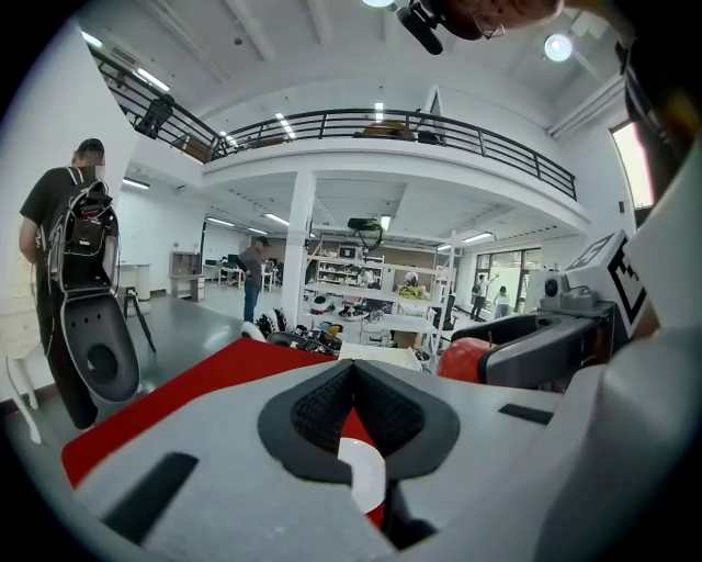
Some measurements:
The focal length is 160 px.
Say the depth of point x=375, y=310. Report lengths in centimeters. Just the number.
231.5

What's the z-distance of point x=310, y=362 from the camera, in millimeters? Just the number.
535

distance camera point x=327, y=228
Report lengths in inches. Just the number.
87.6

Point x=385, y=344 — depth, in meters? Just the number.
2.044

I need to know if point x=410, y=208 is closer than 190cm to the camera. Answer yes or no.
no

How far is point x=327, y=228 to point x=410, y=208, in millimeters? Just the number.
2328

